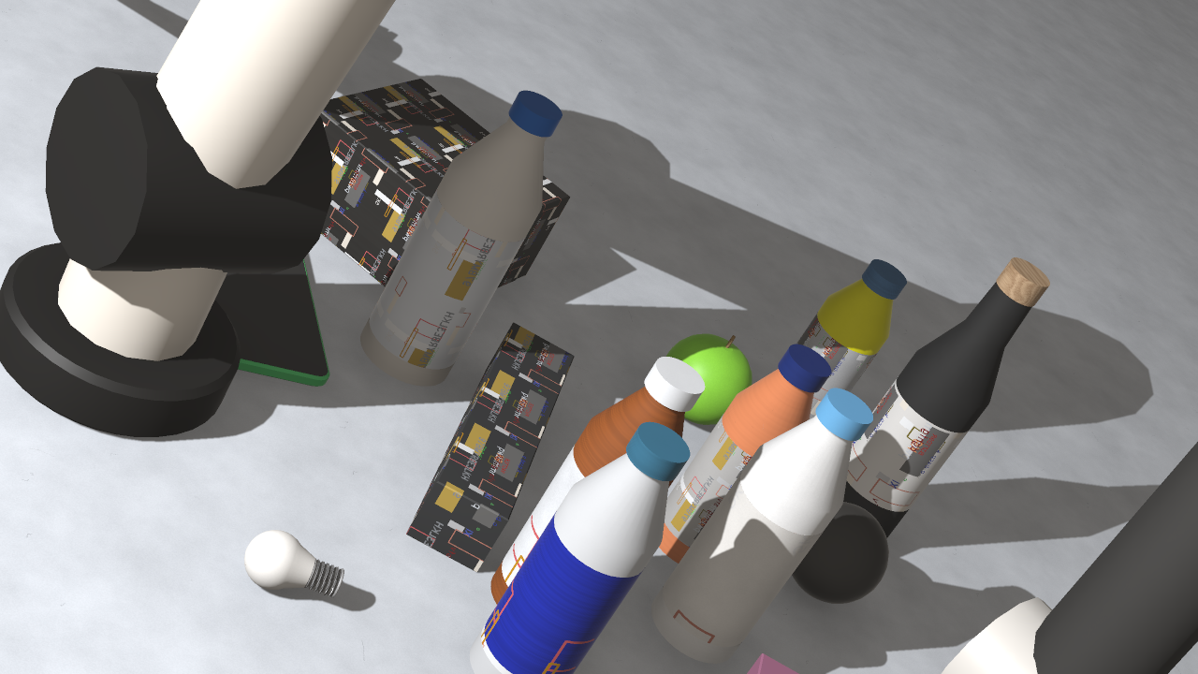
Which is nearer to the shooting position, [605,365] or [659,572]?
[659,572]

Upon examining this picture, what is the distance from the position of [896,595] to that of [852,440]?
26.8 cm

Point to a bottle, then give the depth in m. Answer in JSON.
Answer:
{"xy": [461, 247], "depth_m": 1.136}

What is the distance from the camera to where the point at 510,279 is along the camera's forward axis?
4.428ft

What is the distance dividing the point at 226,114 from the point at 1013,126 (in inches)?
58.63

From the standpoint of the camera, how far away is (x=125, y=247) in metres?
0.939

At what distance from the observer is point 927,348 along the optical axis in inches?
48.91

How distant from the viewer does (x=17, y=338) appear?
3.272 ft

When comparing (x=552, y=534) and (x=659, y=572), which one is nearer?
(x=552, y=534)

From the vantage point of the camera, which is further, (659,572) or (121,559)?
(659,572)

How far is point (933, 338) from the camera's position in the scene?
1638 millimetres

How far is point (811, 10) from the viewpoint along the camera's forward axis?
7.281 feet

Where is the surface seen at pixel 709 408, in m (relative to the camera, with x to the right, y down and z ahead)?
(0.077, 0.050, 1.291)

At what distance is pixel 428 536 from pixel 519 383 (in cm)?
14.3

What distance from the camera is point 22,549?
0.915m

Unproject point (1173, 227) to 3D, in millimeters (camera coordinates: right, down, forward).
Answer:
(692, -131, 2227)

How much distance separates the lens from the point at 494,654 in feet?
3.248
